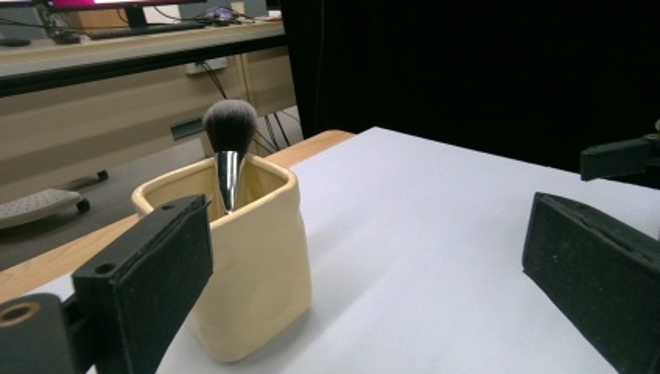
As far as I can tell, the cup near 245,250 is 18.3 cm from the camera.
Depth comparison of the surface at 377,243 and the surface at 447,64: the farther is the surface at 447,64.
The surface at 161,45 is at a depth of 106.3 cm.
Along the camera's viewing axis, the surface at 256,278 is 19.5 cm out.
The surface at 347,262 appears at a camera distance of 29.6 cm.
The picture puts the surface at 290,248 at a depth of 20.9 cm.
